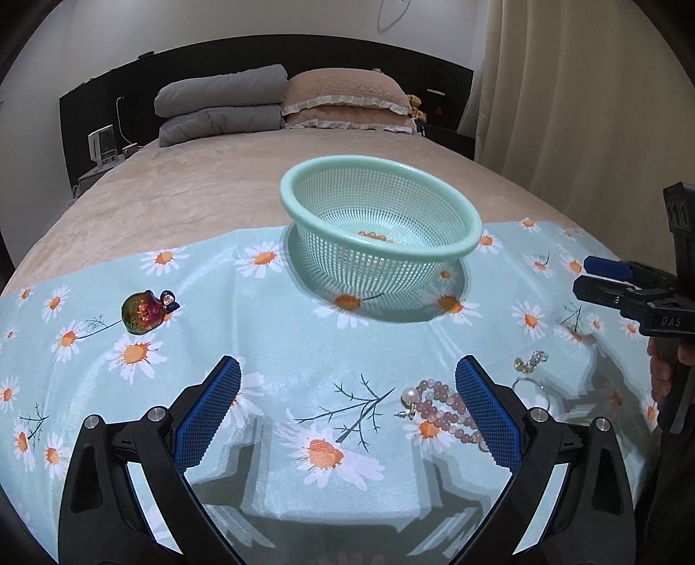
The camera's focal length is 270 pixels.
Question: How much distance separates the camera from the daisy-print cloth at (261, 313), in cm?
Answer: about 21.3 cm

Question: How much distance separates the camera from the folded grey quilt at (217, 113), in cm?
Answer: about 90.8 cm

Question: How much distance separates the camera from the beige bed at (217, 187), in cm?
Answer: about 43.1 cm

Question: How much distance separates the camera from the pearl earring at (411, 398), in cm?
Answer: about 17.5 cm

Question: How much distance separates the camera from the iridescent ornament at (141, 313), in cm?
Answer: about 18.6 cm

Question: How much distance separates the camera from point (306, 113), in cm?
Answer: about 109.3 cm

